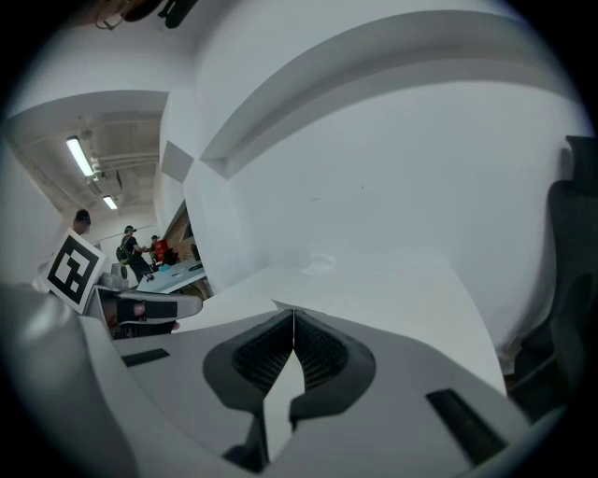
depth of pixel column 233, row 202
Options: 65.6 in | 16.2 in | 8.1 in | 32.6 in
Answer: 32.6 in
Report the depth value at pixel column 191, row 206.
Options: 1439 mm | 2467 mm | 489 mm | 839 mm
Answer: 839 mm
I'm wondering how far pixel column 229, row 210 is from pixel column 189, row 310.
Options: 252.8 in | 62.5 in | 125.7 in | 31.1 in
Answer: 31.1 in
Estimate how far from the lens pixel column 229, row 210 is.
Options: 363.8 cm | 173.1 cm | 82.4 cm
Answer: 82.4 cm
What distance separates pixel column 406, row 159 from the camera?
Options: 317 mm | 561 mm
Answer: 317 mm
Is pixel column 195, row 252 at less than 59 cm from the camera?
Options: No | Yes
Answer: No
